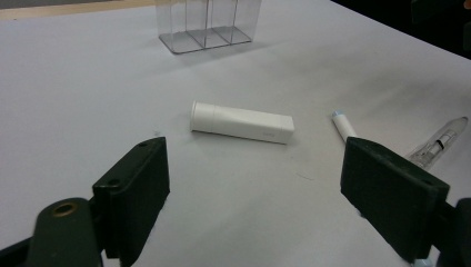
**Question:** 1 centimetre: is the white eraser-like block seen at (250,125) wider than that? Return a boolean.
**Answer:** True

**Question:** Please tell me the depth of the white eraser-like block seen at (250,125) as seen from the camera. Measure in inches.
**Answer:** 8.0 inches

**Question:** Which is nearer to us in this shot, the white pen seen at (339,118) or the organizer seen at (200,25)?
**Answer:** The white pen

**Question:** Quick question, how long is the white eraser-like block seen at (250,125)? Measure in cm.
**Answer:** 8.6 centimetres

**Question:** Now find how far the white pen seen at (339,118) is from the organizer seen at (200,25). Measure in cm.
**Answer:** 19.4 centimetres

